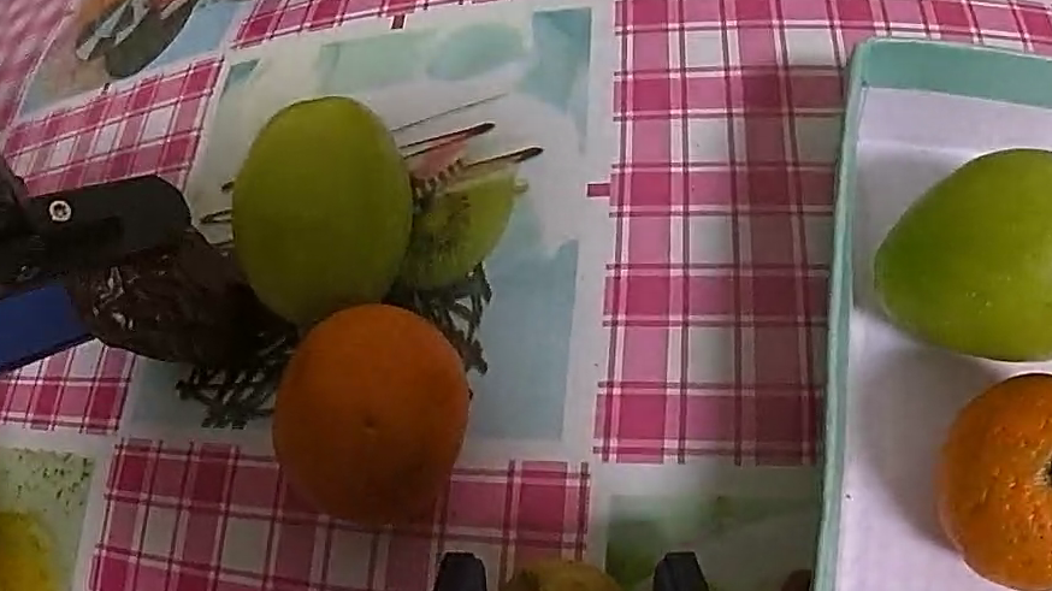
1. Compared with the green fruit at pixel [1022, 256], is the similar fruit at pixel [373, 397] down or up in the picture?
down
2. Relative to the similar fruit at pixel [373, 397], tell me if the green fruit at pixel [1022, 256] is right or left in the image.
right
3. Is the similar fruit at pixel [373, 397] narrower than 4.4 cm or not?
yes
